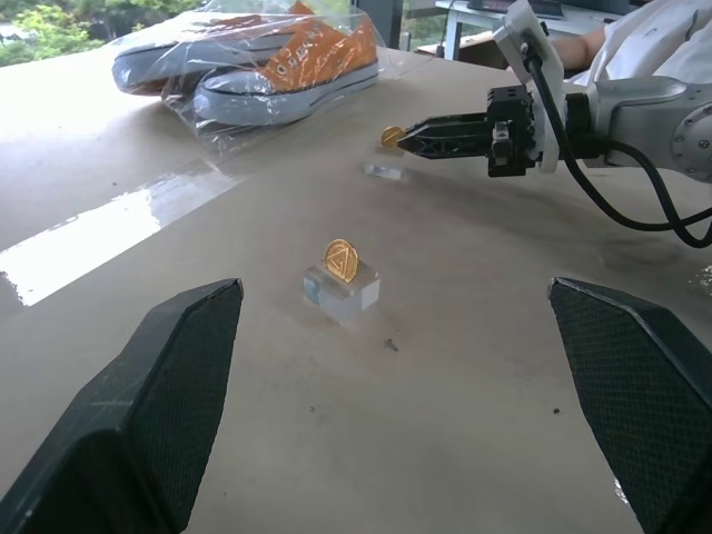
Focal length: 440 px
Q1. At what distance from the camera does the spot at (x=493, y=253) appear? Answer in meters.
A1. around 0.279 meters

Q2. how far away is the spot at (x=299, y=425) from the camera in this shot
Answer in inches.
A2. around 6.8 inches

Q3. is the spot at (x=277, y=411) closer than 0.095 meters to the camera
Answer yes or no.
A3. no

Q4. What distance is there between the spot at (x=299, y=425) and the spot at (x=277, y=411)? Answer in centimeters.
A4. around 1.1 centimeters

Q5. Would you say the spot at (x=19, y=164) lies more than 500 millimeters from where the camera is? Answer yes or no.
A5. no

